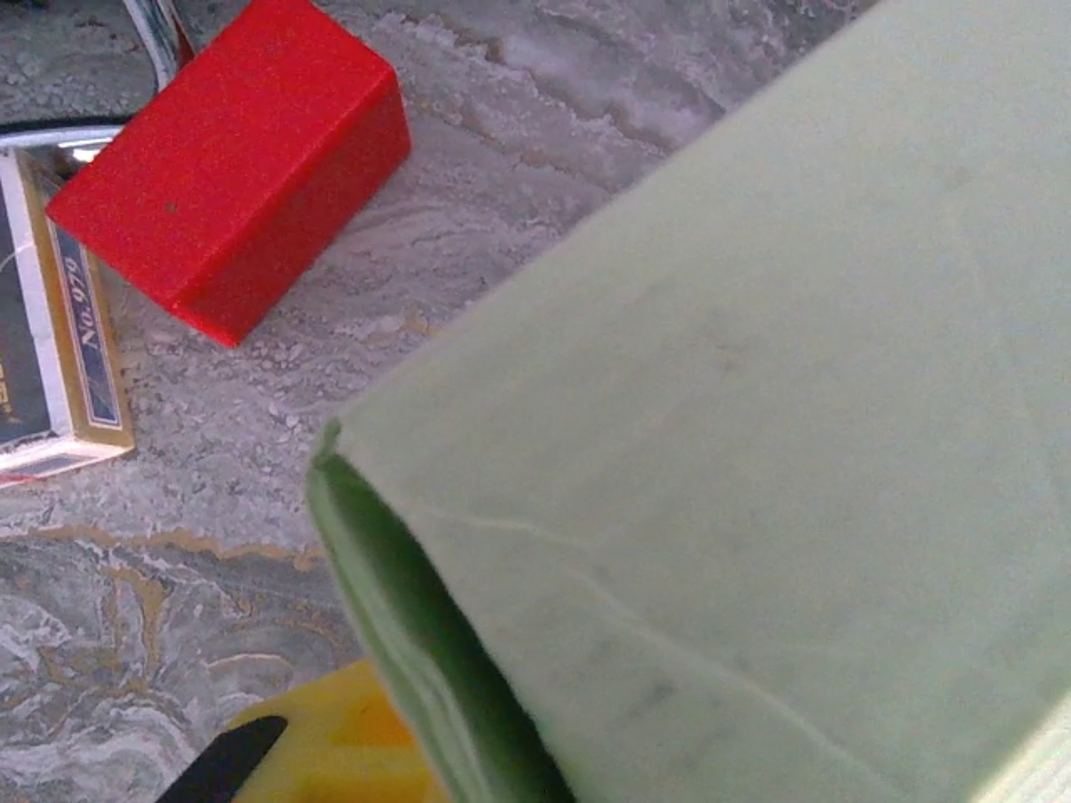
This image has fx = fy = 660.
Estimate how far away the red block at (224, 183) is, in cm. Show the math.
Physical size ≈ 5.9 cm
Endpoints: (135, 283), (355, 38)
Size in the image = √((355 - 135)² + (283 - 38)²) = 329 px
Depth = focal length · physical size / size in the image = 660 · 5.9 / 329 = 11.8 cm
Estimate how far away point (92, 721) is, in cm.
12.6
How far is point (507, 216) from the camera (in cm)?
14.8
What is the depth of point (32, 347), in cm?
11.8
